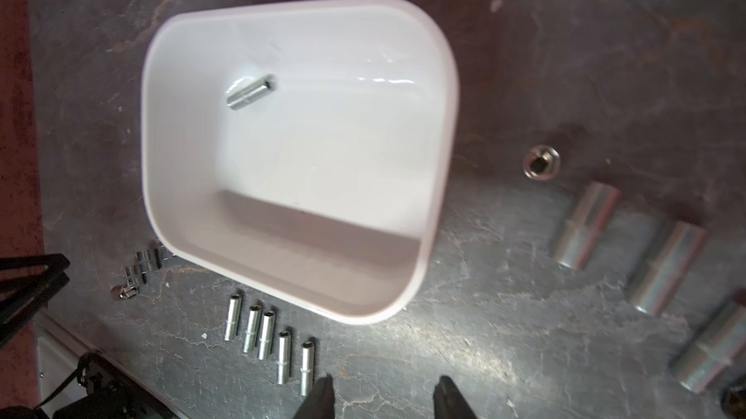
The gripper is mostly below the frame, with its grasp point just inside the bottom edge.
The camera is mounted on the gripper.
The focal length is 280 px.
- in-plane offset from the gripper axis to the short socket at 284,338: 0.09 m left, 0.11 m down
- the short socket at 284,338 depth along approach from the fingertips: 0.13 m
